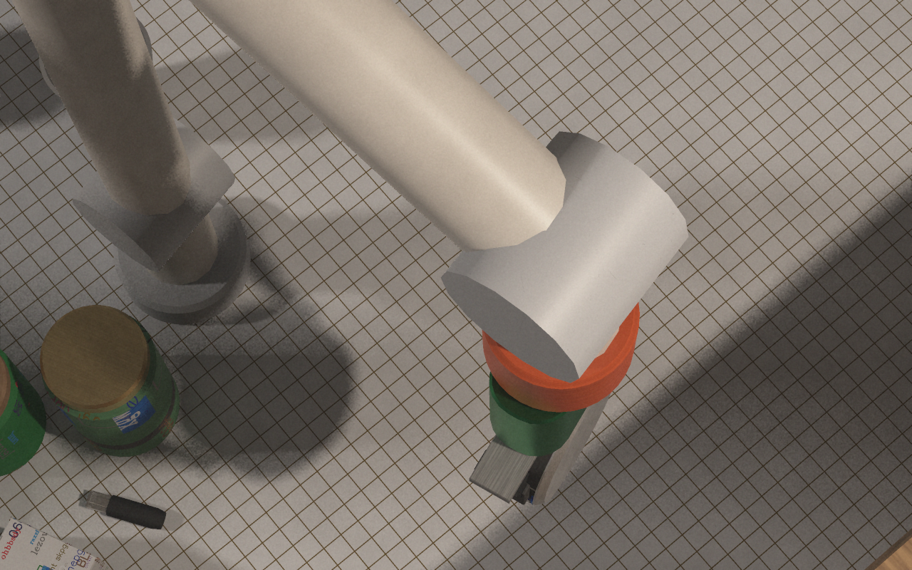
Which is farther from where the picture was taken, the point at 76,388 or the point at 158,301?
the point at 158,301

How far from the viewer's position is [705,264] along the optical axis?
1.407 metres

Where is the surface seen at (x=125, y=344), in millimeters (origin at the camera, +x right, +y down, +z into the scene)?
(-208, 37, 1250)

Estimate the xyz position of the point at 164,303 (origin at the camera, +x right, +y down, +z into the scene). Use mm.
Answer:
(-200, 12, 1363)

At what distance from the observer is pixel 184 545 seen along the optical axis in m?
1.349

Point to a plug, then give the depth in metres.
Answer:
(126,509), 1.344 metres

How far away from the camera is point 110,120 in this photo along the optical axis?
3.539 feet

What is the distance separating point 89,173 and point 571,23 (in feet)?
1.205

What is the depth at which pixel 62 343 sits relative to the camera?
1.251 metres

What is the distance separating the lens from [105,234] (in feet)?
4.189

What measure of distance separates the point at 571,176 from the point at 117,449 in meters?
0.625

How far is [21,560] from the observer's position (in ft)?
4.164

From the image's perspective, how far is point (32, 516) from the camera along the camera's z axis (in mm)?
1355

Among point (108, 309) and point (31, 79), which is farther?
point (31, 79)

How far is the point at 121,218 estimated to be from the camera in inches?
48.09

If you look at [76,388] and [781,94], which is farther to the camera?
[781,94]

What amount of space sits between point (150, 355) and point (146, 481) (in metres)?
0.133

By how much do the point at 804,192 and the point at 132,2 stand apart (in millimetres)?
510
